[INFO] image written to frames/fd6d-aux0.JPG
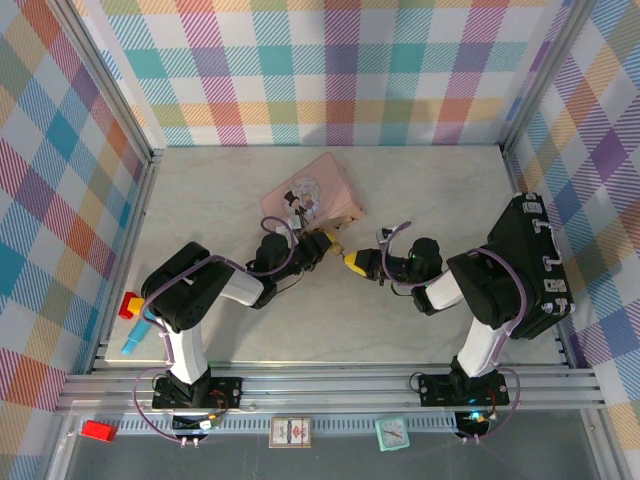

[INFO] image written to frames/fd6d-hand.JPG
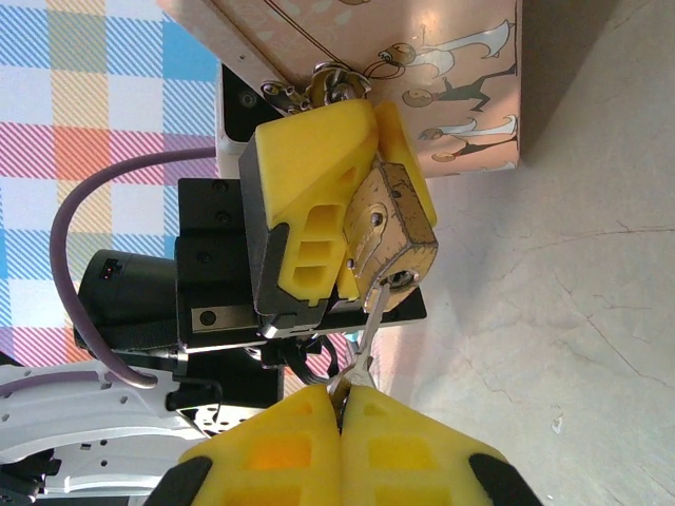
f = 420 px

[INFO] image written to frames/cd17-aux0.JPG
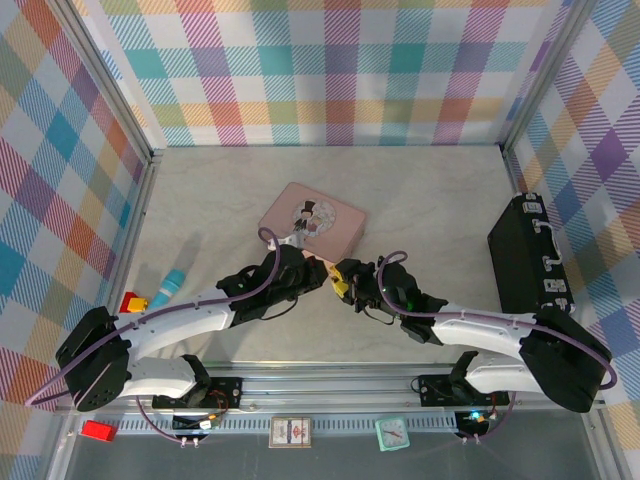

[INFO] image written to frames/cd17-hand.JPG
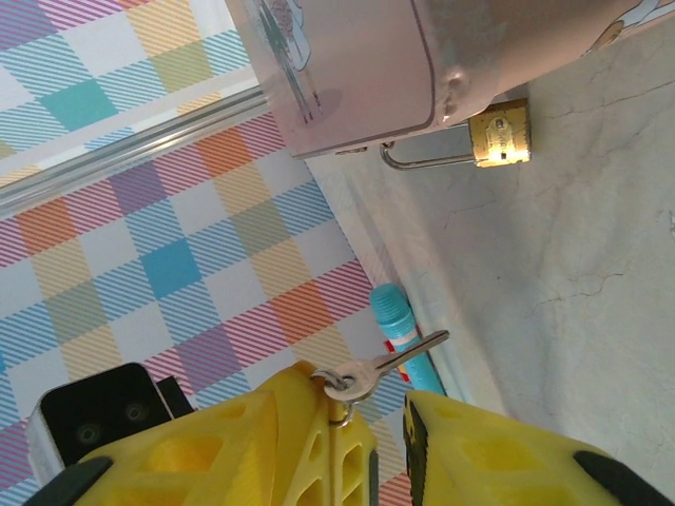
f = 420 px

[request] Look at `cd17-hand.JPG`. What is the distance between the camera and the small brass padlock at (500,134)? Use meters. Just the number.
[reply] 0.191
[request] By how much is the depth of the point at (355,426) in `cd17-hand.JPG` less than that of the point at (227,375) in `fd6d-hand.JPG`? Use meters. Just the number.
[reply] 0.148
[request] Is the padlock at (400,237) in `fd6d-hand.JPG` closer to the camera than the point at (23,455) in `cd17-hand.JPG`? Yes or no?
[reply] Yes.
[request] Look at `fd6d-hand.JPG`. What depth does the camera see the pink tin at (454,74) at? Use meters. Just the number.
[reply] 0.128
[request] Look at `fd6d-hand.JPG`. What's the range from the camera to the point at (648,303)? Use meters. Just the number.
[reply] 0.141
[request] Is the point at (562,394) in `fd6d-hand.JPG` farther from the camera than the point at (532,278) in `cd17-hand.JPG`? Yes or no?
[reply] No.
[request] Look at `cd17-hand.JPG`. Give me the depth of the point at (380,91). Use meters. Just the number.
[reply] 0.127
